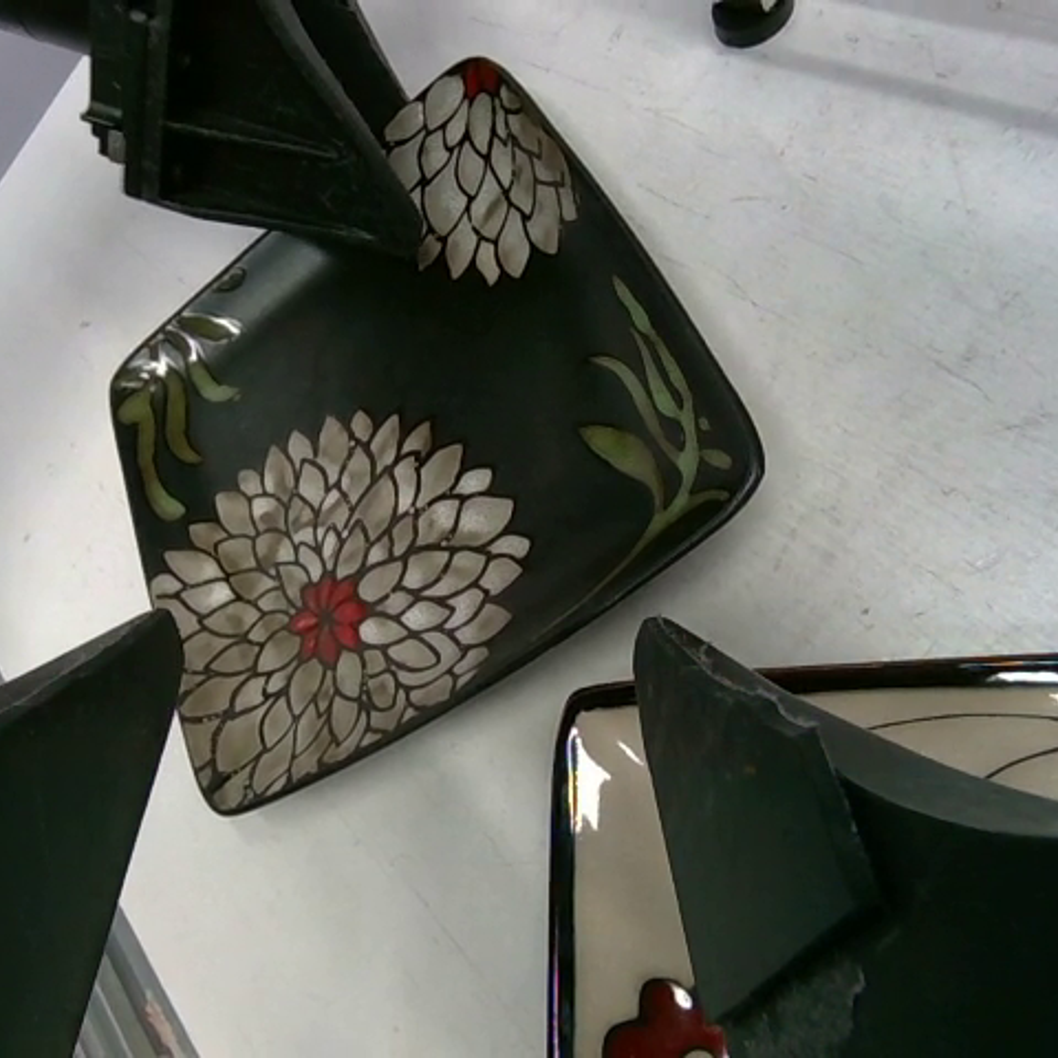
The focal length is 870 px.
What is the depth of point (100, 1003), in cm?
29.5
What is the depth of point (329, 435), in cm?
30.0
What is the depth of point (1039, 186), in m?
0.213
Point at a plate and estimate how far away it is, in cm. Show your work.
Position in the image: (404, 468)
Endpoints: (157, 604), (645, 256)
Size in pixels = sqrt((645 - 157)**2 + (604 - 256)**2) = 599 px
Real size ~ 19.2 cm
Distance from the camera = focal length * real size / size in pixels = 870 * 19.2 / 599 = 27.9 cm
